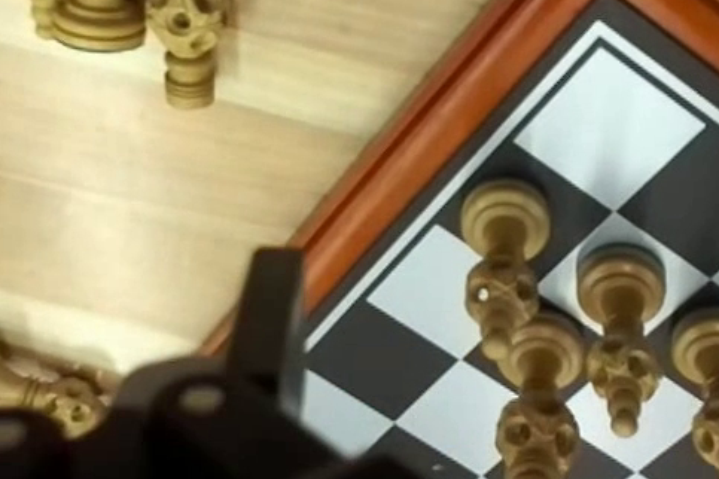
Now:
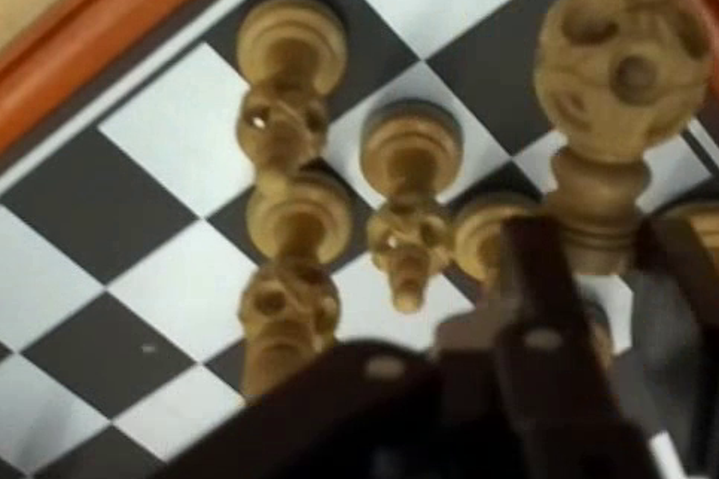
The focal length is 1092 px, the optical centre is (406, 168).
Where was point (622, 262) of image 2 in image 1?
moved
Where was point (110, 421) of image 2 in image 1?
out of view
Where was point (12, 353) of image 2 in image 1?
out of view
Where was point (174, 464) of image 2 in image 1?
on the gripper
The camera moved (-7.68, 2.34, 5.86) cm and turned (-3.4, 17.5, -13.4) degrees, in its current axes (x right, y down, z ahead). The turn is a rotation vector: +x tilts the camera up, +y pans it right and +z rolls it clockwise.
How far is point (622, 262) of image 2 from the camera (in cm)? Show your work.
Match in image 1: it moved, so can't triangulate
Depth by eye ≈ 17.0 cm
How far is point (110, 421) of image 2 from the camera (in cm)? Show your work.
Match in image 1: out of view, so can't triangulate
Depth by eye ≈ 35.2 cm
